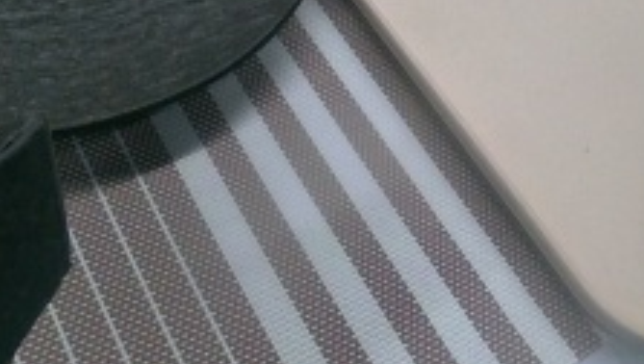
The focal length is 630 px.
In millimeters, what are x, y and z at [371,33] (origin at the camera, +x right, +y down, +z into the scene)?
(19, -56, 240)

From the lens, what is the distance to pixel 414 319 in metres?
0.187

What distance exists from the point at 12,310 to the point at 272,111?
148 millimetres

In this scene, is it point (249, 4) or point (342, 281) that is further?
point (249, 4)

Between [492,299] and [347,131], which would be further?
[347,131]

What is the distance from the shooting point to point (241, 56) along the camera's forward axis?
0.651 ft

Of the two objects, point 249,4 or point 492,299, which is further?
point 249,4

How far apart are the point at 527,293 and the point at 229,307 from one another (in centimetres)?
9.2

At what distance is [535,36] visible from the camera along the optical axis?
0.806 ft

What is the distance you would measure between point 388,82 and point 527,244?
0.248ft

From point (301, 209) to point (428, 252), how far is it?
0.140ft

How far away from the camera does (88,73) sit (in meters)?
0.198

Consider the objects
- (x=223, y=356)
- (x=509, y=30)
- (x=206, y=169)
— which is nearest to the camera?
(x=223, y=356)

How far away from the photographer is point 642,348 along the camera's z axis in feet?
0.602

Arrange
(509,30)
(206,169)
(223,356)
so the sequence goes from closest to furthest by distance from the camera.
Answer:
(223,356) → (206,169) → (509,30)

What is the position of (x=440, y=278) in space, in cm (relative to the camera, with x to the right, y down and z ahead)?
(3.7, 3.0, 19.4)

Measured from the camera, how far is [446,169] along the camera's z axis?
21.5 cm

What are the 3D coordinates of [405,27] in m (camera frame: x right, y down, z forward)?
(0.032, -0.059, 0.240)

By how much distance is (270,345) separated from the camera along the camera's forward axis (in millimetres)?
178

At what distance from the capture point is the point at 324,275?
19.0 cm

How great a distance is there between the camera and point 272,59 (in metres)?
0.229

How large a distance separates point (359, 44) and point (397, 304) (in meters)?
0.101

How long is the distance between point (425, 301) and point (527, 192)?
0.054 meters
